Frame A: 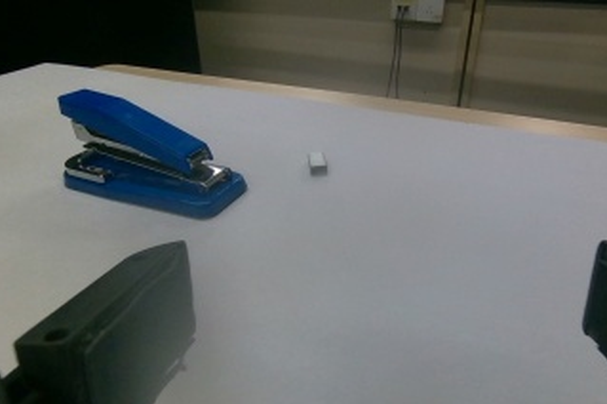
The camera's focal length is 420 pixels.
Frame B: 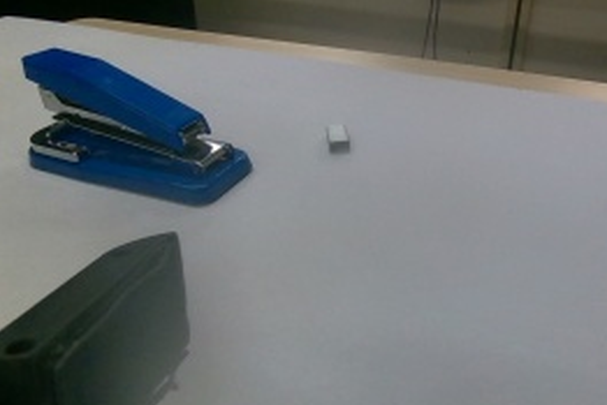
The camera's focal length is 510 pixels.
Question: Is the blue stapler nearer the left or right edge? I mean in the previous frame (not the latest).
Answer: left

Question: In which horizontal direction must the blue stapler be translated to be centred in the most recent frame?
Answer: right

